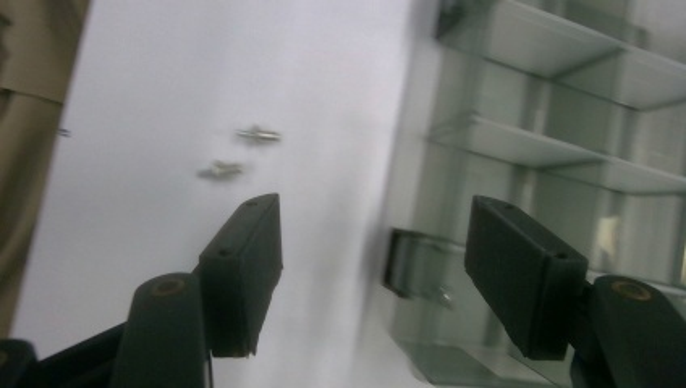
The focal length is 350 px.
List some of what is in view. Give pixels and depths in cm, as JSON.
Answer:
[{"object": "dark latch", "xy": [405, 262], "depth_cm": 13.6}]

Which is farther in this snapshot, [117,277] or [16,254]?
[16,254]

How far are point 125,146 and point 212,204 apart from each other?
0.040 metres

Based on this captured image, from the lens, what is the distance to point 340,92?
0.514 feet

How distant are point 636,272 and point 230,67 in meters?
0.233

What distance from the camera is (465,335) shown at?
16.8cm

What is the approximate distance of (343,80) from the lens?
15.7 cm

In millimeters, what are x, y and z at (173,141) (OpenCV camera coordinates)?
(-68, -22, 142)

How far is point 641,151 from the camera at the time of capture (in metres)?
0.193

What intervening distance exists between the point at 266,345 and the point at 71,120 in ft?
0.388

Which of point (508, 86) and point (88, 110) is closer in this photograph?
point (88, 110)

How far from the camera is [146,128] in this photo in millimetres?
140

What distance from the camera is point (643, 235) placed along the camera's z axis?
19.1 cm

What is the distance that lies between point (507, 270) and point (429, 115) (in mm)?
101

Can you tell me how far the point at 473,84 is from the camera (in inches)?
4.99

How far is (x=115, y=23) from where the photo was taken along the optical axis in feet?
0.451

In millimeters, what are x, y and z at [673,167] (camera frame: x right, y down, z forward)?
(188, -16, 198)

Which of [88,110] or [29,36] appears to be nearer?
[88,110]
